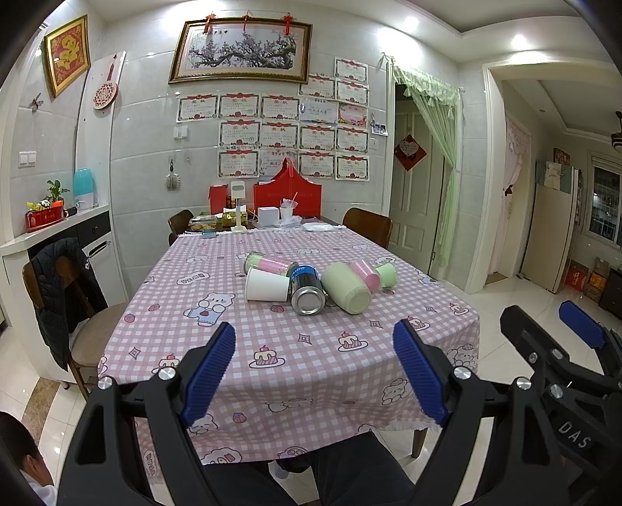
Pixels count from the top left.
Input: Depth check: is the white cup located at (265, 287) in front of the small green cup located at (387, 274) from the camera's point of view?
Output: Yes.
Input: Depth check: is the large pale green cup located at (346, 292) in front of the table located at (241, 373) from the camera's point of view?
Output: No.
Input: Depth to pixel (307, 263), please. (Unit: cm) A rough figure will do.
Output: Pixel (307, 263) sits about 74 centimeters away.
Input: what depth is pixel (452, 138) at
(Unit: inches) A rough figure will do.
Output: Looks like 73 inches.
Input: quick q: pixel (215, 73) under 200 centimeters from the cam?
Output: Yes.
